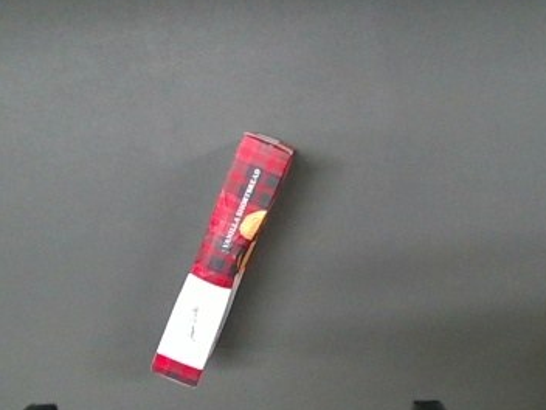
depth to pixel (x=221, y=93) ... 0.540 m
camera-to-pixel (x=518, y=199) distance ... 0.540 m
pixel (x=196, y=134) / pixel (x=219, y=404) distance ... 0.258 m
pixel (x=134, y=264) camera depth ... 0.563 m
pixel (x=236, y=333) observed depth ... 0.572 m
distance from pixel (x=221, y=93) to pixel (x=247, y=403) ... 0.292 m
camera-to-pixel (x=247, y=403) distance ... 0.574 m
